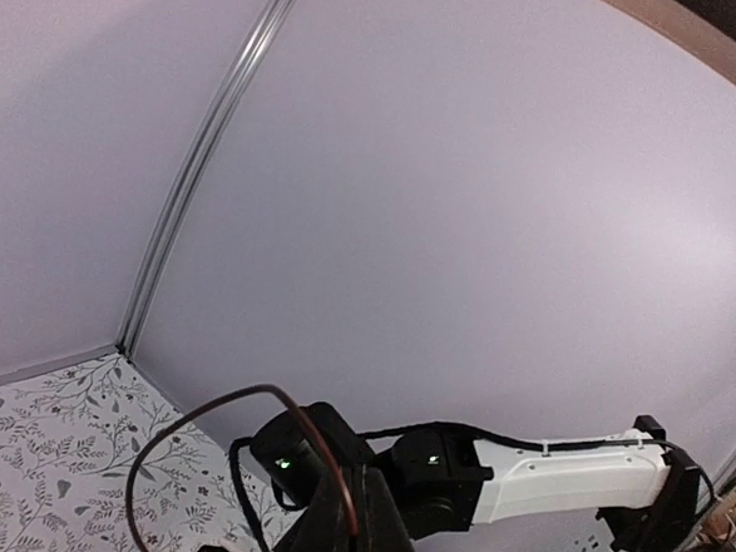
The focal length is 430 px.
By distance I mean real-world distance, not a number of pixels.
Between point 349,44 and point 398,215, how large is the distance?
0.931ft

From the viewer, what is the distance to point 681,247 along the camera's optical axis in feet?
1.616

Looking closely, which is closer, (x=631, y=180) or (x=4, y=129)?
(x=4, y=129)

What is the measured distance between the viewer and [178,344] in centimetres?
73.1

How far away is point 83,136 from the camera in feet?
1.484

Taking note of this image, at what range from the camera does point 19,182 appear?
39.5 cm

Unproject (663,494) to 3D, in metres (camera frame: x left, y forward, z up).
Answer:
(-0.257, 0.277, -0.189)

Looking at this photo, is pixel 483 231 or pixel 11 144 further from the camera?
pixel 483 231

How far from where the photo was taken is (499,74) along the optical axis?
0.546 m

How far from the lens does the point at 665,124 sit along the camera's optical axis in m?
0.484

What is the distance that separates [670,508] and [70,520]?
2.082ft

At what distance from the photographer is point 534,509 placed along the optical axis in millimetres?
289

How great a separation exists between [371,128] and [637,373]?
528 mm

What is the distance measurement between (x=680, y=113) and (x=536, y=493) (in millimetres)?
546

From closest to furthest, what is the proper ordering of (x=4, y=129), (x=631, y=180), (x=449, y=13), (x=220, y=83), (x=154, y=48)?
1. (x=4, y=129)
2. (x=154, y=48)
3. (x=631, y=180)
4. (x=449, y=13)
5. (x=220, y=83)

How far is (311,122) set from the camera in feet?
2.061

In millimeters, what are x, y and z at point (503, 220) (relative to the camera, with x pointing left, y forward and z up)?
(-186, 563, 76)

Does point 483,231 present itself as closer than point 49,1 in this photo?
No

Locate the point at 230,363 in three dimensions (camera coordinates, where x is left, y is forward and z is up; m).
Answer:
(0.237, 0.701, -0.151)

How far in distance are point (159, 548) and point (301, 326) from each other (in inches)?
15.33

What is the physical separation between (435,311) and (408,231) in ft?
0.393

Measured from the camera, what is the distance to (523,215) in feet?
1.821

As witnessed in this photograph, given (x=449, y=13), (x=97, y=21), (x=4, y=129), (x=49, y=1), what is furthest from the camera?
(x=449, y=13)
